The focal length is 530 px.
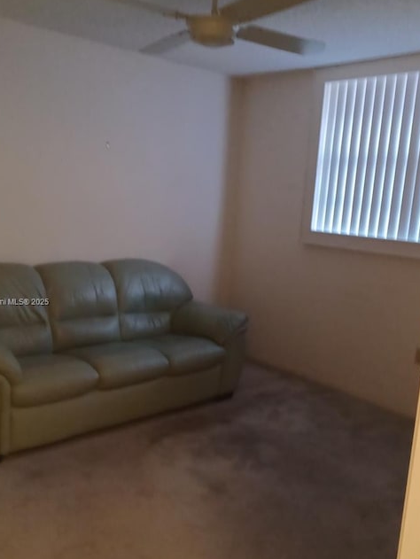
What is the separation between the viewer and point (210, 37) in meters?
2.50

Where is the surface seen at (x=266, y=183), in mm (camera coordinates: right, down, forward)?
(517, -875, 4880)

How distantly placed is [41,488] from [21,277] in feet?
4.91

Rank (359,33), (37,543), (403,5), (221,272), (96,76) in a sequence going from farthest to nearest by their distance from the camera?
1. (221,272)
2. (96,76)
3. (359,33)
4. (403,5)
5. (37,543)

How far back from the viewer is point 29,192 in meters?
3.84

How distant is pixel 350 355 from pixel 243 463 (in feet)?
5.32

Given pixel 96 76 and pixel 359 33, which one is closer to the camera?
pixel 359 33

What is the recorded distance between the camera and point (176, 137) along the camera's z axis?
4605mm

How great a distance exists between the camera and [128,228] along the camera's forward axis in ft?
14.5

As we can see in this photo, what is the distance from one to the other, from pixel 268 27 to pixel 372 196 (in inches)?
57.4

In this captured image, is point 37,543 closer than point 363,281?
Yes

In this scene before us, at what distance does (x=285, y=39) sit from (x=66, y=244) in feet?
7.32

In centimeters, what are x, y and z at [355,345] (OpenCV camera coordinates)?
(118, 54, 424)

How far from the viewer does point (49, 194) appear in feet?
12.9

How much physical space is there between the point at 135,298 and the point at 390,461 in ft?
7.03

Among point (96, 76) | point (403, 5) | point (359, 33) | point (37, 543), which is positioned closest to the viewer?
point (37, 543)

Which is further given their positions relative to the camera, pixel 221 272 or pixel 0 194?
pixel 221 272

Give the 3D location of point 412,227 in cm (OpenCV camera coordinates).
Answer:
(147, -38, 382)

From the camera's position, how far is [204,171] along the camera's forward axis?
4.87 m

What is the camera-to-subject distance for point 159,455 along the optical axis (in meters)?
3.09

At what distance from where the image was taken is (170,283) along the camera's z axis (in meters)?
4.32

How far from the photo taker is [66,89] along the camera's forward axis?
3913 millimetres

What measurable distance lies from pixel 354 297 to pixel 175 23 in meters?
2.38
